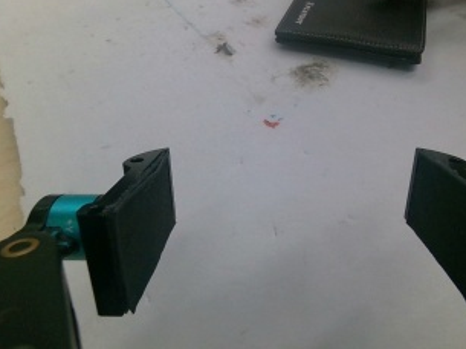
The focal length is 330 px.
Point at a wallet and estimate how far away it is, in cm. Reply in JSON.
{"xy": [356, 20], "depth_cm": 23.0}
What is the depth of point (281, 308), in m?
0.128
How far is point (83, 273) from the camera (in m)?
0.127
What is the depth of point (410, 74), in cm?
21.5
